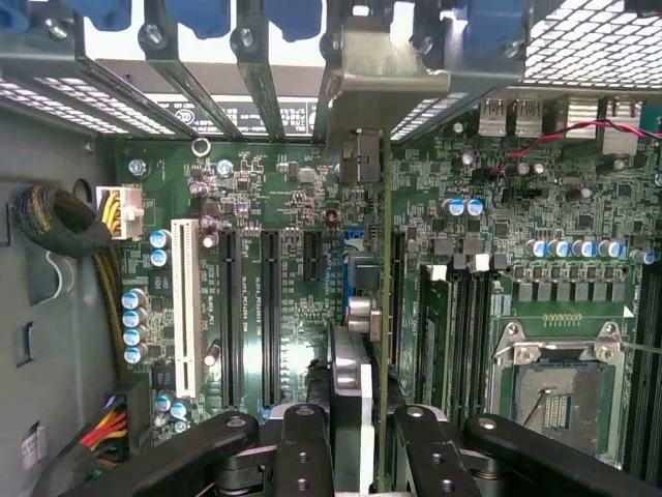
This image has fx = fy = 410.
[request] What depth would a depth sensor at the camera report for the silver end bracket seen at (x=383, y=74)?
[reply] The silver end bracket seen at (x=383, y=74) lies at roughly 92 mm from the camera.
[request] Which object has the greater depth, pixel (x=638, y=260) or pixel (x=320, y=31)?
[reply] For pixel (x=638, y=260) versus pixel (x=320, y=31), the deeper object is pixel (x=638, y=260).
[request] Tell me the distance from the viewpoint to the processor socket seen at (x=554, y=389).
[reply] The estimated depth of the processor socket seen at (x=554, y=389) from the camera is 221 mm.
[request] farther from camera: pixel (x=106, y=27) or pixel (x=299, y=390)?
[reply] Of pixel (x=106, y=27) and pixel (x=299, y=390), the one sitting further away is pixel (x=299, y=390).
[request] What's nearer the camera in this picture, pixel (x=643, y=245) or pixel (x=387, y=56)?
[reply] Weighing pixel (x=643, y=245) against pixel (x=387, y=56) for camera distance, the nearer is pixel (x=387, y=56).
